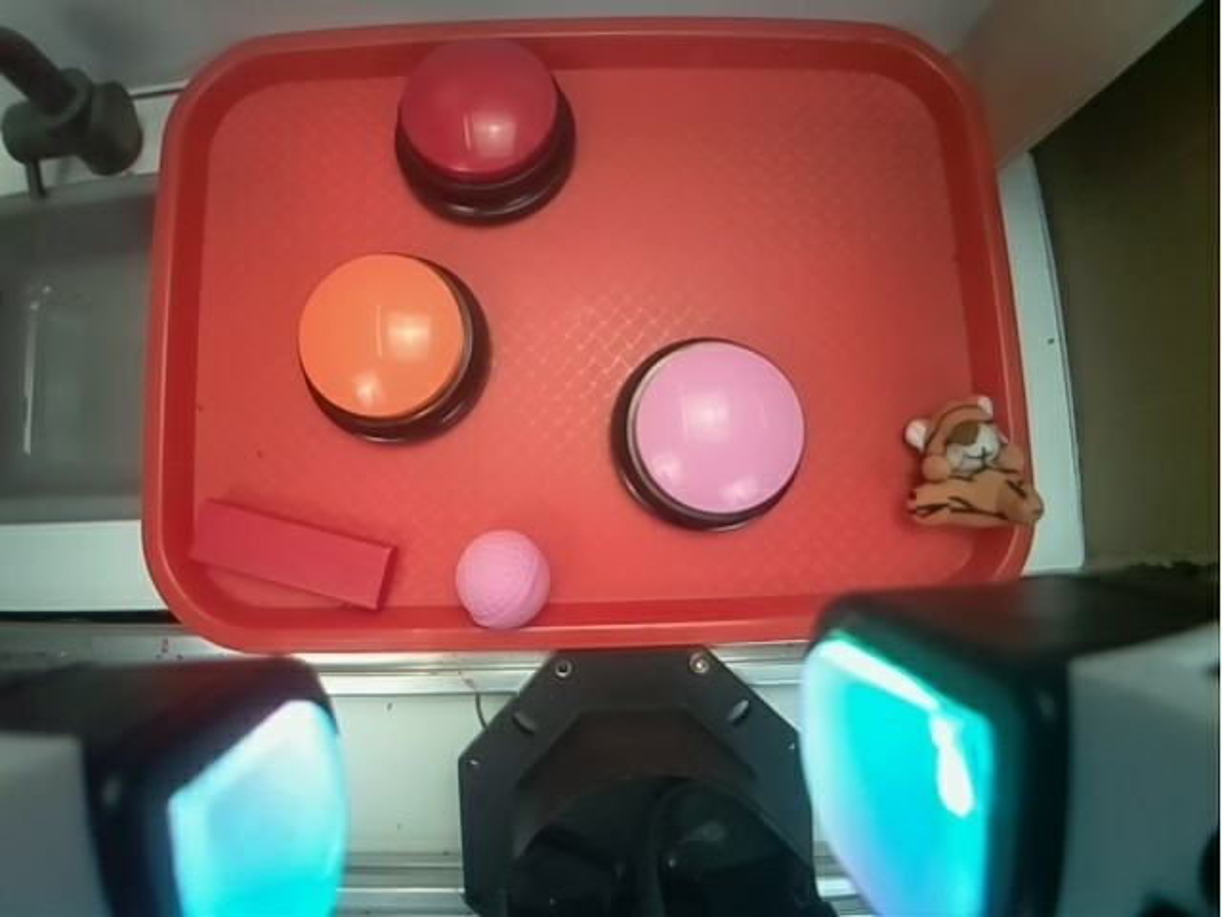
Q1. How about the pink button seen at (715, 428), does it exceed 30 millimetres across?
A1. Yes.

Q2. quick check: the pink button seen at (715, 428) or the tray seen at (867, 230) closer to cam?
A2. pink button

